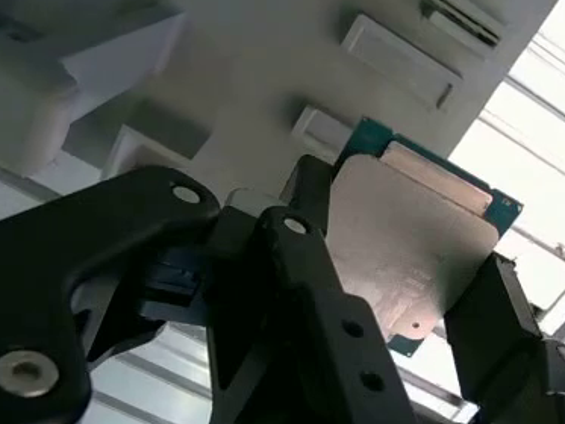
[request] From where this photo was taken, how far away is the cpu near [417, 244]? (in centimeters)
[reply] 13.8 cm
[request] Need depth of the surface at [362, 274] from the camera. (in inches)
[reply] 5.6 in
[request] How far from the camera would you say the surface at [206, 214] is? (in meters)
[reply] 0.107 m
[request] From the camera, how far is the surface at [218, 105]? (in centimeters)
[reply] 30.2 cm
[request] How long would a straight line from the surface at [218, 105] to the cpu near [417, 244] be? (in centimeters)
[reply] 18.5 cm
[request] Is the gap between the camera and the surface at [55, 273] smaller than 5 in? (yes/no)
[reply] yes
